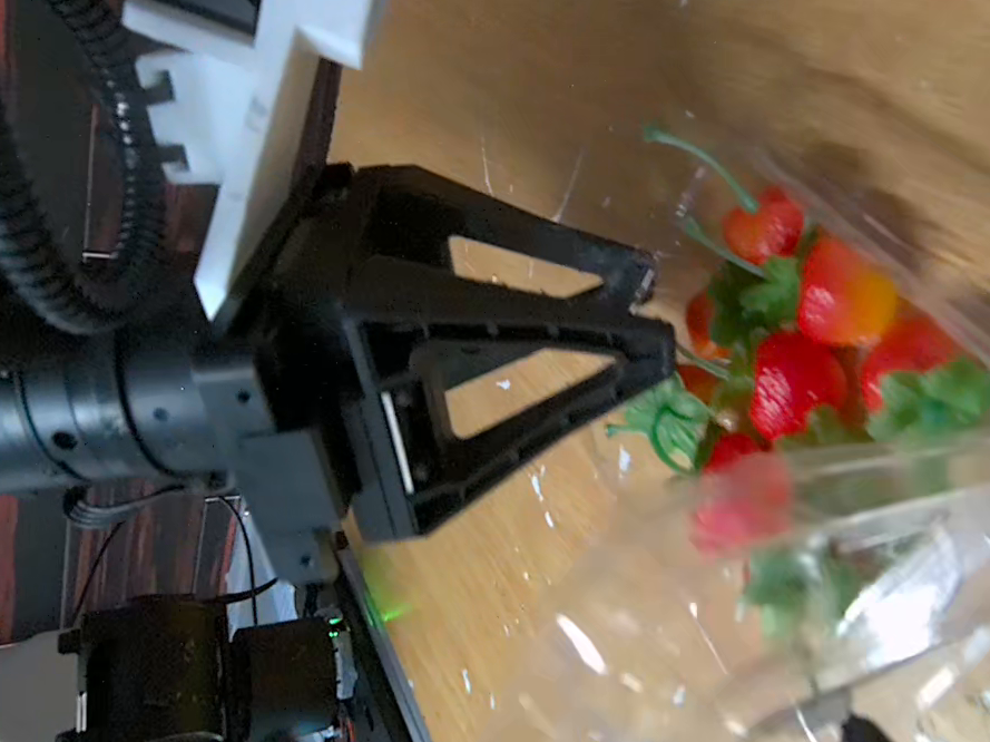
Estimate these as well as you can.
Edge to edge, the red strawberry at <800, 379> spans 0.02 m.
